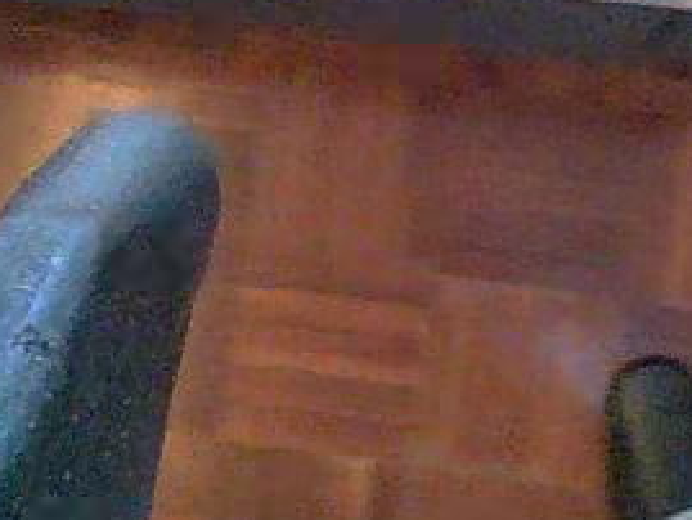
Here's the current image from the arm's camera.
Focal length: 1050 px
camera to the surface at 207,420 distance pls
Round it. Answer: The surface at 207,420 sits about 72cm away.
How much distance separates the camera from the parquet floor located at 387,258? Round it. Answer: Estimated at 70cm.
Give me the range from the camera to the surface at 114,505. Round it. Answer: Roughly 8cm from the viewpoint.
